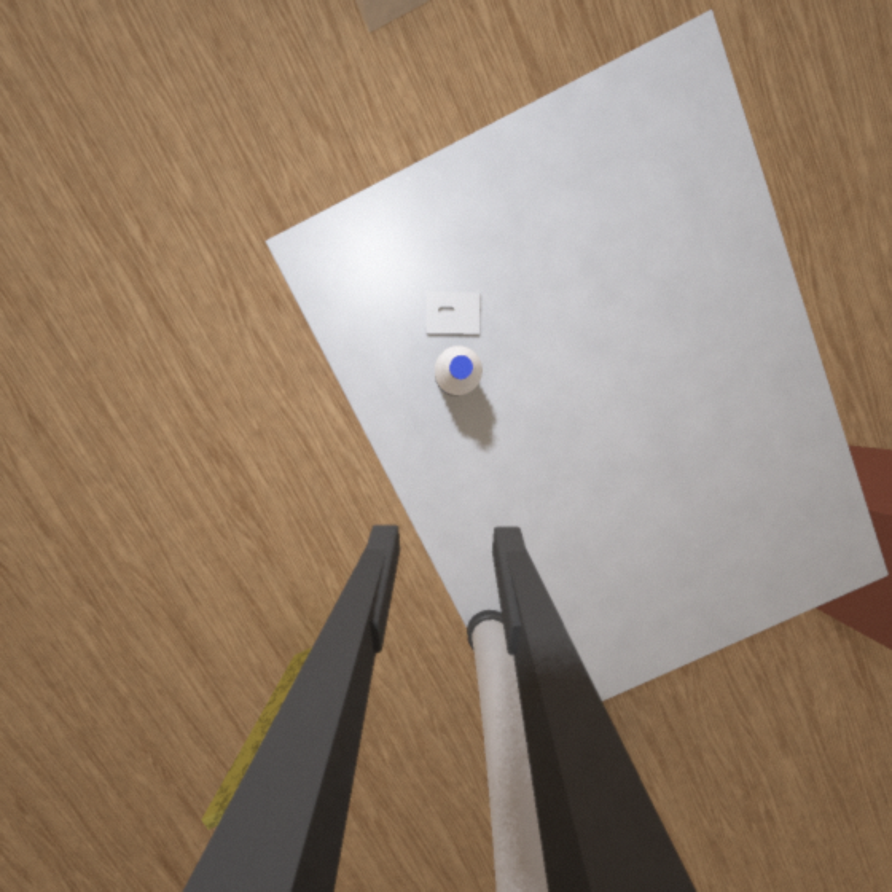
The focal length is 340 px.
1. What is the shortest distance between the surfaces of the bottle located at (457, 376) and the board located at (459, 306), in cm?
4.0
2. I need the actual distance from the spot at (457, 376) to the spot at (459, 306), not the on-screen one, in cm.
22.1
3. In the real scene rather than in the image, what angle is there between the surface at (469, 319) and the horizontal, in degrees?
0
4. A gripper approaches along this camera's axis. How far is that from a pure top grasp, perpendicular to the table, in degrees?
8
